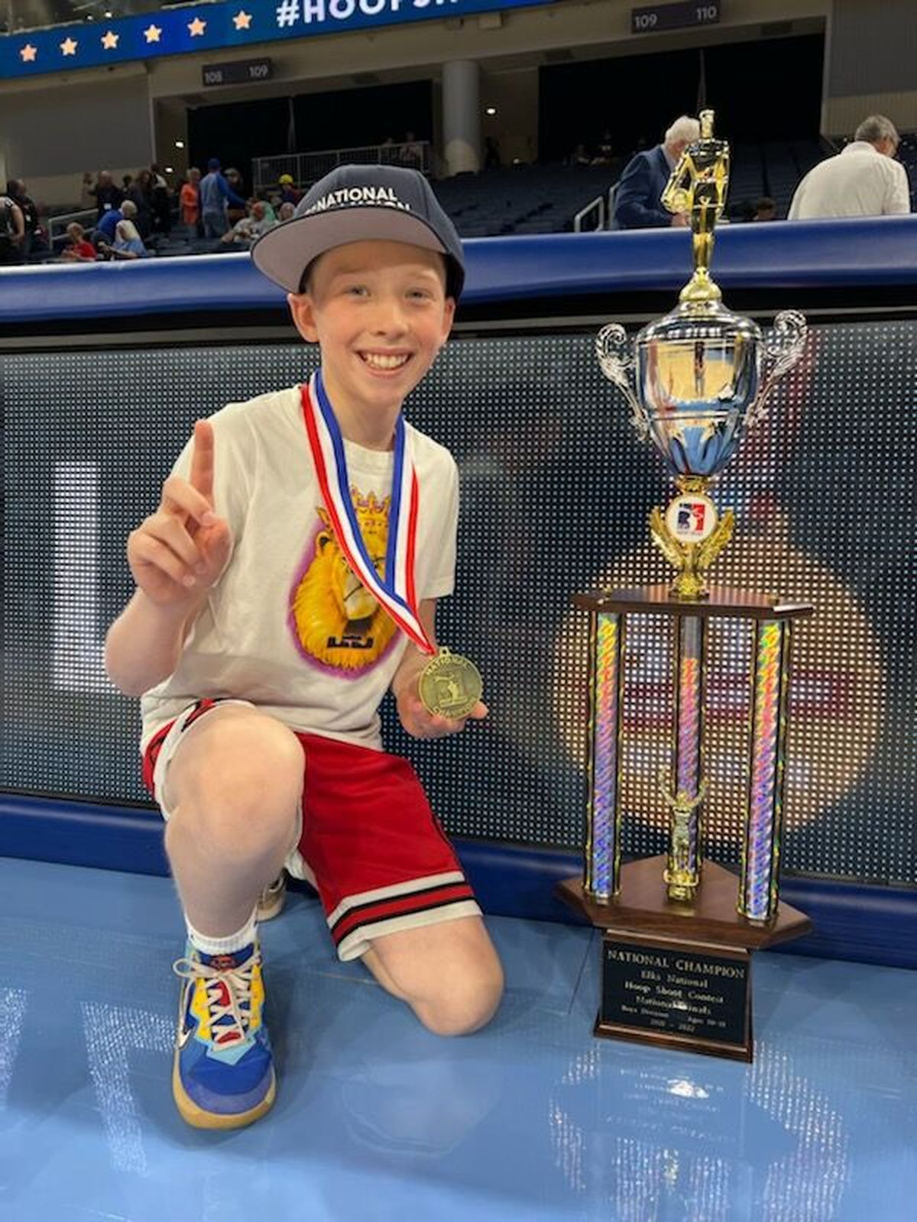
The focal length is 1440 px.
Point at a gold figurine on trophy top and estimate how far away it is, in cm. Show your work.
Position in the image: (701, 203)
Endpoints: (698, 301), (703, 110)
Size in pixels = sqrt((703 - 698)^2 + (301 - 110)^2) = 191 px
True size: about 19.2 cm
Distance = focal length * true size / size in pixels = 1440 * 19.2 / 191 = 144.8 cm
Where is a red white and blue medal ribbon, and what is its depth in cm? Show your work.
Position in the image: (348, 521)
Endpoints: (313, 374), (428, 653)
Size in pixels = sqrt((428 - 313)^2 + (653 - 374)^2) = 302 px
True size: about 31.9 cm
Distance = focal length * true size / size in pixels = 1440 * 31.9 / 302 = 152.1 cm
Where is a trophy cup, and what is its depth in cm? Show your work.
Position in the image: (669, 895)
Endpoints: (676, 1042), (706, 117)
Size in pixels = sqrt((706 - 676)^2 + (1042 - 117)^2) = 925 px
True size: about 95.5 cm
Distance = focal length * true size / size in pixels = 1440 * 95.5 / 925 = 148.7 cm
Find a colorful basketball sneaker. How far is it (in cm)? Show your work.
Position in the image: (221, 1042)
Endpoints: (221, 956), (224, 1127)
Size in pixels = sqrt((224 - 221)^2 + (1127 - 956)^2) = 171 px
True size: about 16.8 cm
Distance = focal length * true size / size in pixels = 1440 * 16.8 / 171 = 141.5 cm
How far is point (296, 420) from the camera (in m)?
1.573
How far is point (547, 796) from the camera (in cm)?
181.3
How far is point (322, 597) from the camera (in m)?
1.567
